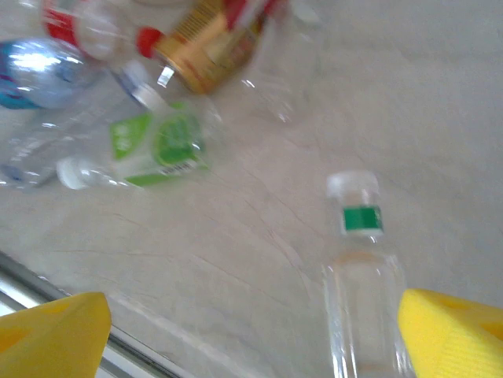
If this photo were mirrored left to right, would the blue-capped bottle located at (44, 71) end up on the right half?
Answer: yes
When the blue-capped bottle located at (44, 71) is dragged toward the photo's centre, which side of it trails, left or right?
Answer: left
